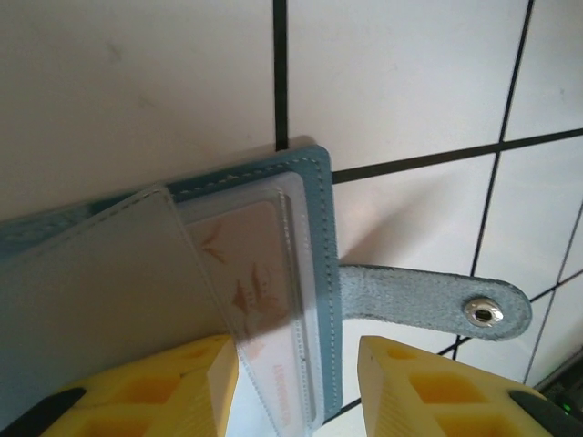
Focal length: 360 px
**How much distance separates the camera from point [512, 365]?**
23.5 centimetres.

**camera to point [358, 153] distance pls**
10.5 centimetres.

**Say which is nearer to the lens: point [444, 88] or point [502, 110].**
Point [444, 88].

**which of point [311, 323] and point [445, 217] does the camera see from farther away**
Point [445, 217].

**From this vantage point, how far off is point [417, 130]?**
11.5 centimetres.

**How far apart, point to point, are point [512, 365] and point [445, 217]?**
16.2 centimetres.

